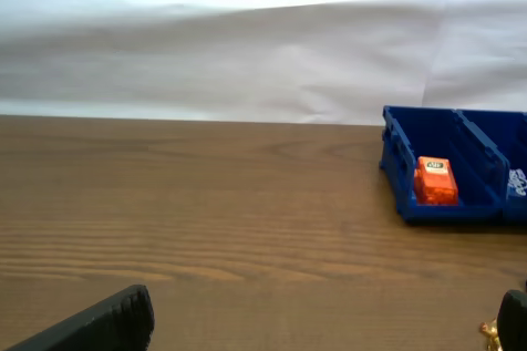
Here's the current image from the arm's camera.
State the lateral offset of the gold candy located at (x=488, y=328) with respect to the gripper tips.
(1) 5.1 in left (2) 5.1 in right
2
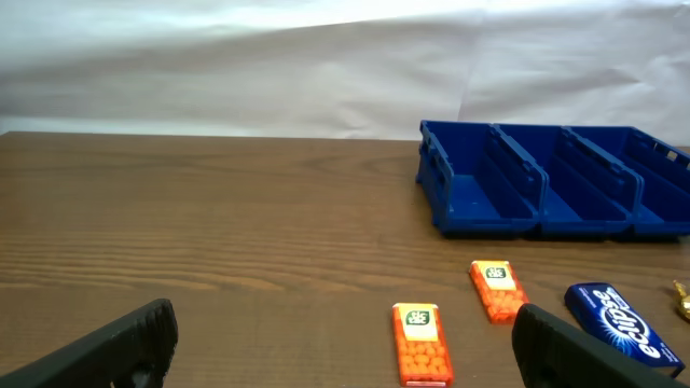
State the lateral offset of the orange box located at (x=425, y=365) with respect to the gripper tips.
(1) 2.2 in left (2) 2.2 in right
2
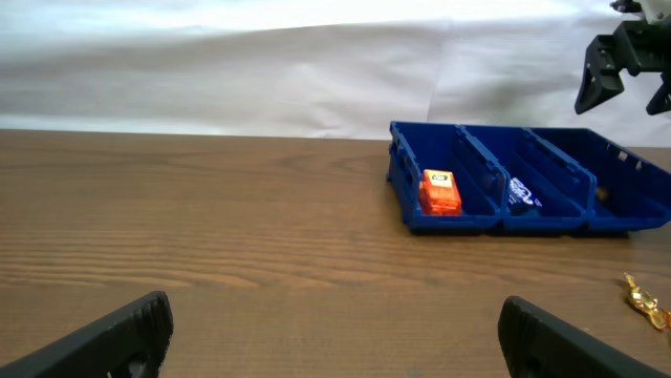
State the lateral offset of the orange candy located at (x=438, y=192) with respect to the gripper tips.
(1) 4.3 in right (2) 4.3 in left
1
